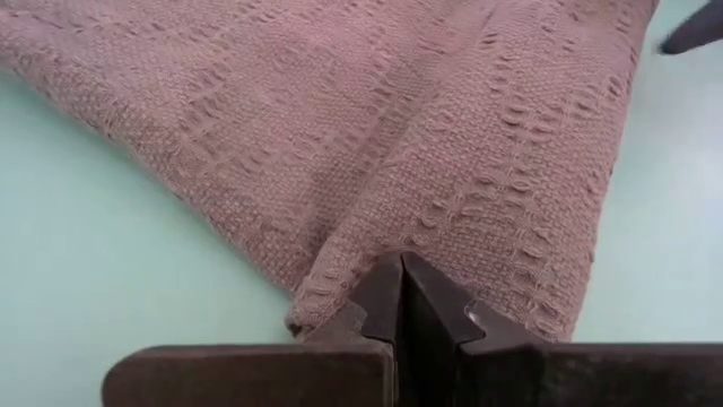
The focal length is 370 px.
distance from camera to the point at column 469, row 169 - 118 millimeters.
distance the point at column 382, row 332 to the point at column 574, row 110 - 116 millimeters.
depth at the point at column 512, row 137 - 124 millimeters.
